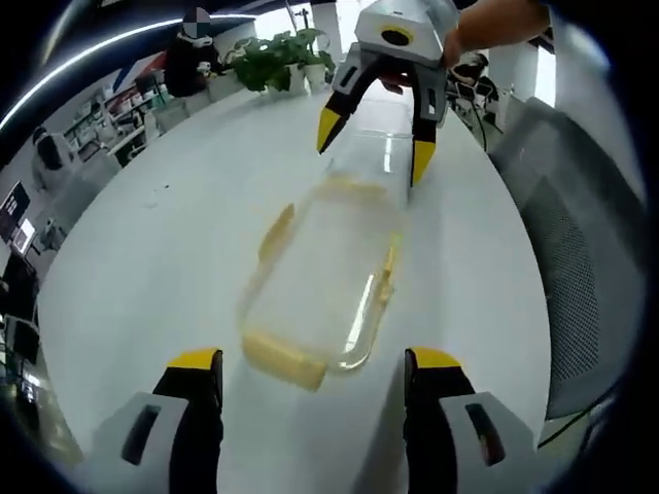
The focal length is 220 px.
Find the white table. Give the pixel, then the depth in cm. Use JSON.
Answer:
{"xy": [154, 268], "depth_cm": 22.3}

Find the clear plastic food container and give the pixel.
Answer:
(321, 277)

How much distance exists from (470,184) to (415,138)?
0.456 feet

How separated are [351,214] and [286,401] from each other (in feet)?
0.612

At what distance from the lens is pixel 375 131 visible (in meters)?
0.358

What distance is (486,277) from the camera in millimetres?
164

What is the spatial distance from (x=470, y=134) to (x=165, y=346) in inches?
24.97

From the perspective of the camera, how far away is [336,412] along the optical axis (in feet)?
0.397

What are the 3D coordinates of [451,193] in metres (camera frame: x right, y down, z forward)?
(0.159, -0.070, 0.235)

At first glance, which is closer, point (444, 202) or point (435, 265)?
point (435, 265)

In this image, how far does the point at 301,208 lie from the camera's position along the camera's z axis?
244mm

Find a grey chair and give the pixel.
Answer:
[577, 268]

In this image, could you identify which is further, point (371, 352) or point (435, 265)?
point (435, 265)

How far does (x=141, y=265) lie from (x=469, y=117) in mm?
3856

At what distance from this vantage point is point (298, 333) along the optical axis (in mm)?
160

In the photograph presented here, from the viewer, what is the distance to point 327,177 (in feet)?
0.905

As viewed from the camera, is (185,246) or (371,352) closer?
(371,352)

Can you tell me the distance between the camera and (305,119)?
17.17 inches

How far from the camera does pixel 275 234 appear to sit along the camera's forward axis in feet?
0.739

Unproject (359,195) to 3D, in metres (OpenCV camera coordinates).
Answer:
(0.040, -0.064, 0.247)
